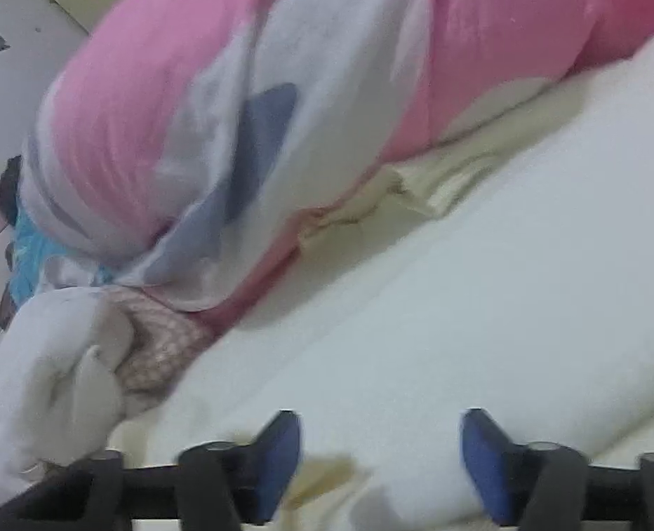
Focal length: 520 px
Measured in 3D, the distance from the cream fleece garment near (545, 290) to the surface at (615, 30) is 0.196 m.
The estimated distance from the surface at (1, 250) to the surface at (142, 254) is 1.133 m.
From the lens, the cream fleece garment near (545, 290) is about 0.166 m away.
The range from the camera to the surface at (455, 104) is 0.285 m.
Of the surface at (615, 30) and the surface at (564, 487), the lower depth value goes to the surface at (564, 487).
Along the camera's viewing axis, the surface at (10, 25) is 1.823 m out.
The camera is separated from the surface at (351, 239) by 0.374 m.
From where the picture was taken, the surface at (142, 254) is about 0.493 m away.
